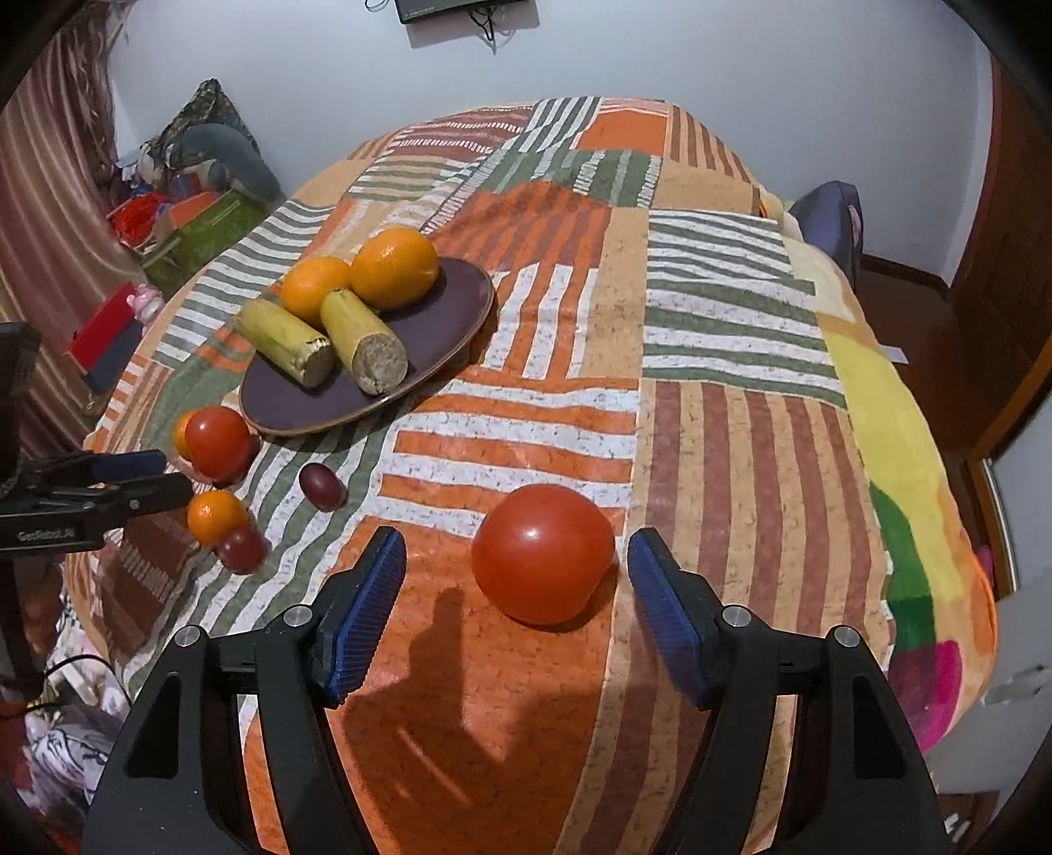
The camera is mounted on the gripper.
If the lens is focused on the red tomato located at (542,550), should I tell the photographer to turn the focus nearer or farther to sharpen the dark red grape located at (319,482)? farther
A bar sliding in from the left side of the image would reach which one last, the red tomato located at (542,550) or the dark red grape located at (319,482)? the red tomato
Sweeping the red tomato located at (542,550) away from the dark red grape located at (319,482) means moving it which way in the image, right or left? right
